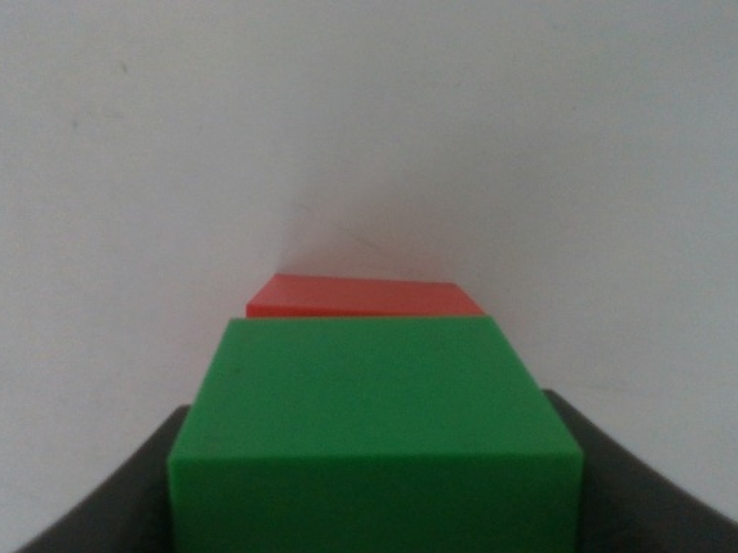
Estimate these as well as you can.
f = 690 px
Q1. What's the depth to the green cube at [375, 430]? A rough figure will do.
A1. 9 centimeters.

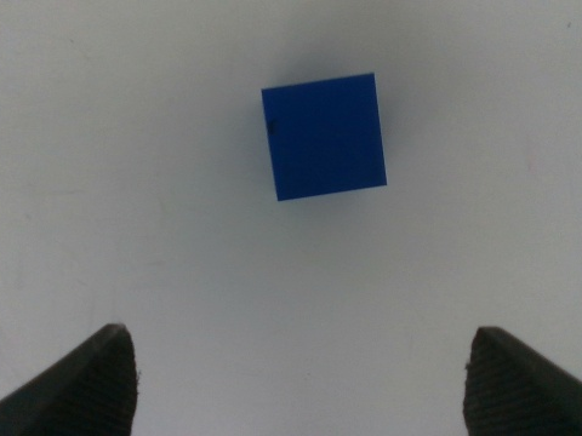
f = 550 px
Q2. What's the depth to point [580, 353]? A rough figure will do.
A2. 31 centimeters.

